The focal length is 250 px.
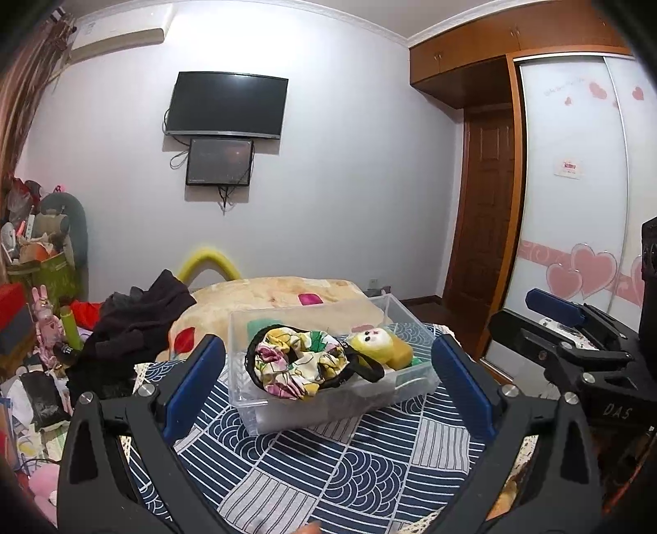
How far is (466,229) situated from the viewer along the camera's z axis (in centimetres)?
207.5

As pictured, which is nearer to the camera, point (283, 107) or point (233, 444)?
point (233, 444)

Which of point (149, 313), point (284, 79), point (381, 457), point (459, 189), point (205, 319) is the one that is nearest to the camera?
point (381, 457)

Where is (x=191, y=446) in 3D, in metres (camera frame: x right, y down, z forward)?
(-0.149, 0.197, 0.190)

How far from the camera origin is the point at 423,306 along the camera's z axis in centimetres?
233.5

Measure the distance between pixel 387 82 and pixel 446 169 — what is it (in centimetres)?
96.7

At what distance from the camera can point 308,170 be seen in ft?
5.230

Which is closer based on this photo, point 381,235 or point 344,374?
point 344,374

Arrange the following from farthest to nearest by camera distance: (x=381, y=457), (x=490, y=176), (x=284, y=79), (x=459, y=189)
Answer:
(x=459, y=189) > (x=490, y=176) > (x=284, y=79) > (x=381, y=457)

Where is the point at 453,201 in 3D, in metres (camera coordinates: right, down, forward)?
(1.207, -0.616, 2.185)

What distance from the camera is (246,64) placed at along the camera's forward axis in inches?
47.16

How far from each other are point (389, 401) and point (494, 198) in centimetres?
212.2

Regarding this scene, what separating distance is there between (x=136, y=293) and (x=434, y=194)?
228.9 centimetres

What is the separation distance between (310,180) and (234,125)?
62.3 cm

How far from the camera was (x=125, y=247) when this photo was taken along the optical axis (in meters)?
1.220

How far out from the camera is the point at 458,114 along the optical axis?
1.948 meters

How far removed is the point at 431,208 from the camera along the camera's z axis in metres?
2.115

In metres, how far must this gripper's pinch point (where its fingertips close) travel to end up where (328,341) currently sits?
0.116

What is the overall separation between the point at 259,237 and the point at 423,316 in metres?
1.553

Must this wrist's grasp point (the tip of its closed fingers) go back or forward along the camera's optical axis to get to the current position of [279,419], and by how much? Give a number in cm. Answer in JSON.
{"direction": "forward", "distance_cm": 9.2}

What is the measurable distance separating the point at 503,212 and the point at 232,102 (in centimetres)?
213.4

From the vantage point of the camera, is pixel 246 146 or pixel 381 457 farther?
pixel 246 146

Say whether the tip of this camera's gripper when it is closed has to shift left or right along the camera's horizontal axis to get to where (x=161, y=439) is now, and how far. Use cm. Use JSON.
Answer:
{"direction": "left", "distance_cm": 4.5}

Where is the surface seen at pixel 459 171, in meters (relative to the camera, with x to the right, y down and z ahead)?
(1.259, -0.909, 2.080)

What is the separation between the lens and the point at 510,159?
154.6 centimetres

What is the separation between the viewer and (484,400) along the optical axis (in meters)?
0.066

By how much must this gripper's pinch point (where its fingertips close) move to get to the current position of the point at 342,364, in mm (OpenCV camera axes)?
(13, 58, 93)
